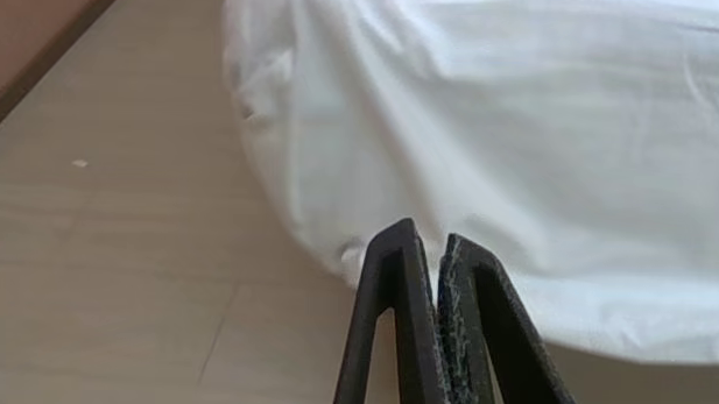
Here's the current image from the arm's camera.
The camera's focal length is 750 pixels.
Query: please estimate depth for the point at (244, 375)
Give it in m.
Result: I'd say 0.932 m.
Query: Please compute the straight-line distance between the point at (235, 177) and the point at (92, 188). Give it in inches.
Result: About 9.2 in.
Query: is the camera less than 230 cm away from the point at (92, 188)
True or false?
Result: True
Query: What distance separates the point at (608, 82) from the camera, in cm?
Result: I'd say 50.6 cm.
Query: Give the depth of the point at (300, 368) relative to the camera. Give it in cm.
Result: Estimated at 94.0 cm.
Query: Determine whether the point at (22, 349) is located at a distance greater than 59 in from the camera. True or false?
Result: False
